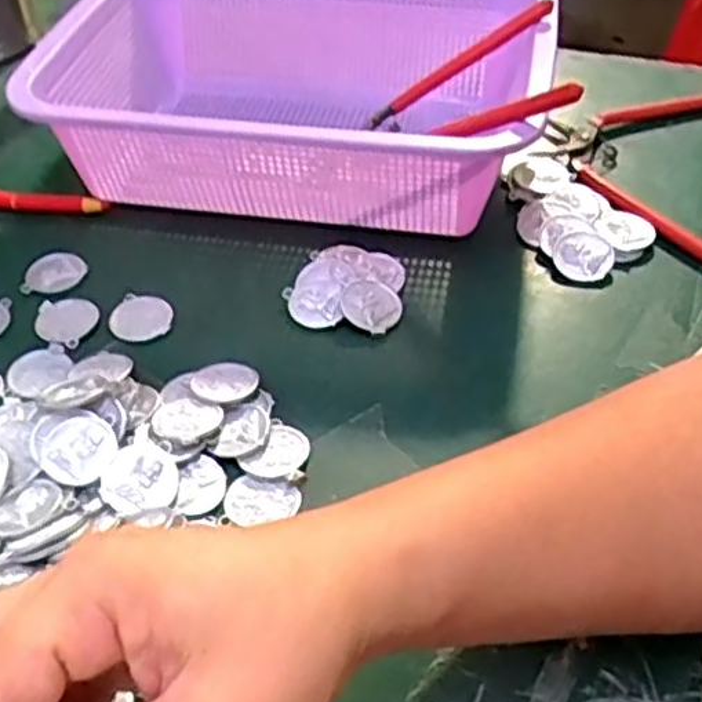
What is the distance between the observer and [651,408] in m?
0.280

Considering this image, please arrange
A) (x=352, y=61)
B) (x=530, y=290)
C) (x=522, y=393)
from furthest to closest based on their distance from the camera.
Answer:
(x=352, y=61) > (x=530, y=290) > (x=522, y=393)

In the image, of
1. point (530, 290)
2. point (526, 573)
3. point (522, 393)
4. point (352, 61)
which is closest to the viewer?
point (526, 573)

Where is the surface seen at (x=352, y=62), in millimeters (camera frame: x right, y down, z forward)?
(1, -179, 551)

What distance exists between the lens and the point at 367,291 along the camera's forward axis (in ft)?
1.374

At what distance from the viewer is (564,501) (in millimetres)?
253

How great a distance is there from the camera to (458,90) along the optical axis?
0.541 meters

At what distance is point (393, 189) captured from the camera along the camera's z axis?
430mm

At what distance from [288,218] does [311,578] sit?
0.917 feet

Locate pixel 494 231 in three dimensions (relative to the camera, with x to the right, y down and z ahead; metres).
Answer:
(0.075, -0.063, 0.466)

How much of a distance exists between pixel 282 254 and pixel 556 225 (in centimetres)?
14.1

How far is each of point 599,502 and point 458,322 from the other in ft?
0.567

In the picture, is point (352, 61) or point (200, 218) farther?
point (352, 61)

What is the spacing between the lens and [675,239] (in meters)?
0.452

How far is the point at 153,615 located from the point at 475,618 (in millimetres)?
92

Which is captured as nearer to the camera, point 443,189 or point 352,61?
point 443,189

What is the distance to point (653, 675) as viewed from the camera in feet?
0.958

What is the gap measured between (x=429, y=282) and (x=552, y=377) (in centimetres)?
8.1

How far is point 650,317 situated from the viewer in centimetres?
41.6

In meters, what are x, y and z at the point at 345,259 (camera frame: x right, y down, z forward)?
(-0.003, -0.045, 0.438)

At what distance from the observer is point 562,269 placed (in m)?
0.438

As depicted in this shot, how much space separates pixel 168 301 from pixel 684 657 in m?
0.271
